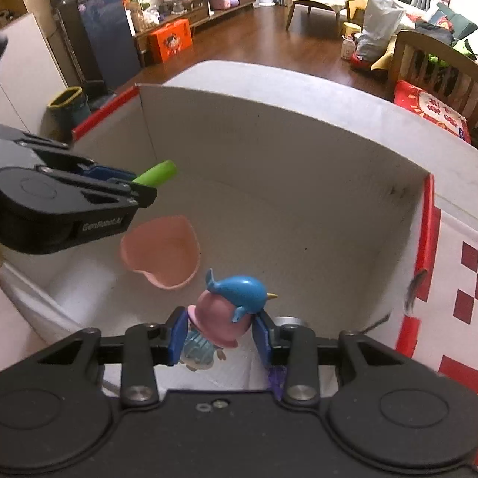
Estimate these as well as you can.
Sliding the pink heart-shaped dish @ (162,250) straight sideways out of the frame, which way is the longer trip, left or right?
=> Right
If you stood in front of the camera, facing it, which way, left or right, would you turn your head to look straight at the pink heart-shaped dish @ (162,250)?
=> Right
